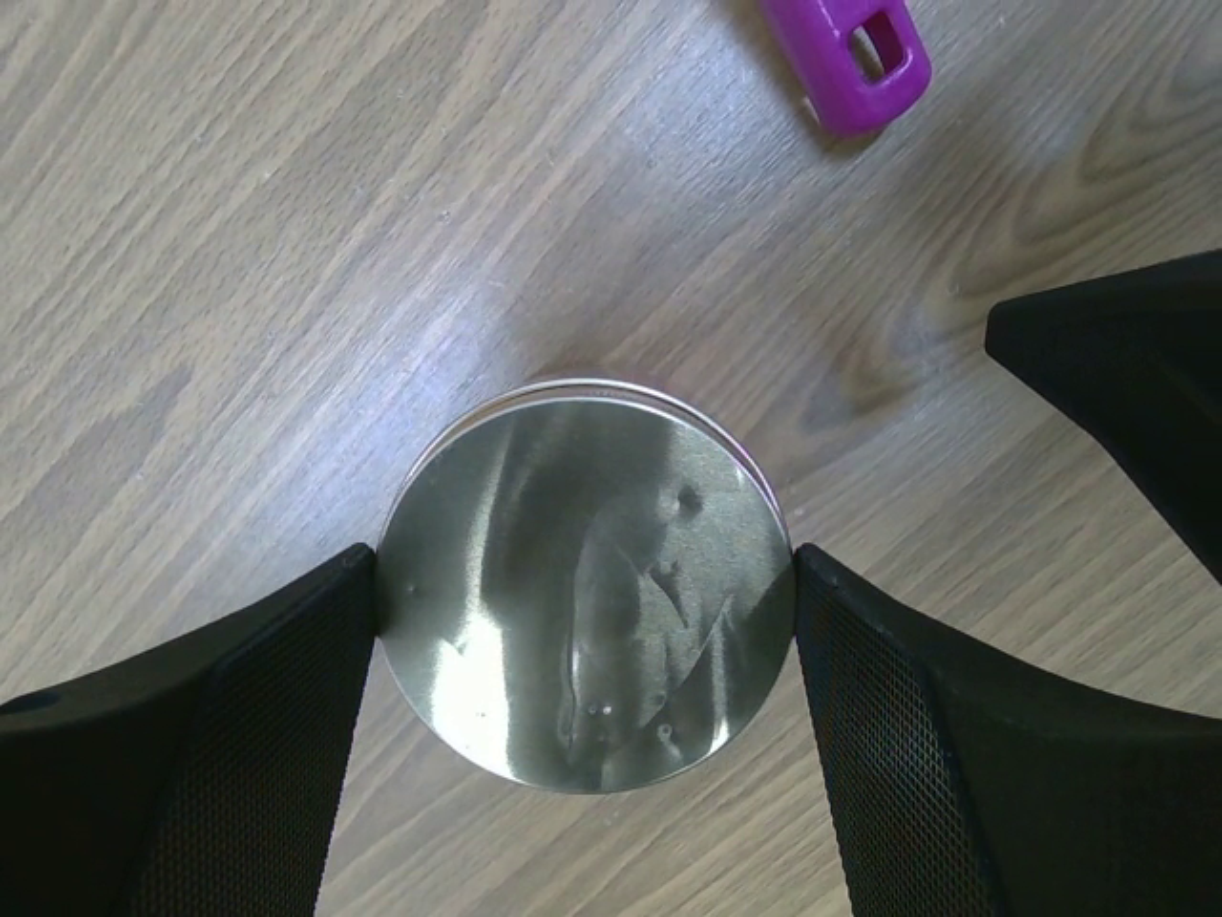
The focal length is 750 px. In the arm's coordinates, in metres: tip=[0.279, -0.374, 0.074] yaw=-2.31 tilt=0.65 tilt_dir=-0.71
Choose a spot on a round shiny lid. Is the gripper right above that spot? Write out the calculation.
Round shiny lid: at (587, 564)
Going straight down, the gripper lands at: (584, 561)
Error right in the image ≈ 0.002 m
Error up in the image ≈ 0.004 m
Image right, in the arm's axes = (cos(yaw), sin(yaw)) = (cos(-2.31), sin(-2.31)) = (-0.674, -0.739)
Image up, in the arm's axes = (-sin(yaw), cos(yaw)) = (0.739, -0.674)
Move = error right × image right + error up × image up = 0.002 × (-0.674, -0.739) + 0.004 × (0.739, -0.674) = (0.002, -0.004) m
Target = tip + move = (0.279, -0.374) + (0.002, -0.004) = (0.281, -0.378) m
Length of the move = √(0.002² + (-0.004)²) = 0.004 m
Lined up (within 0.02 m)? 0.004 < 0.02, so yes
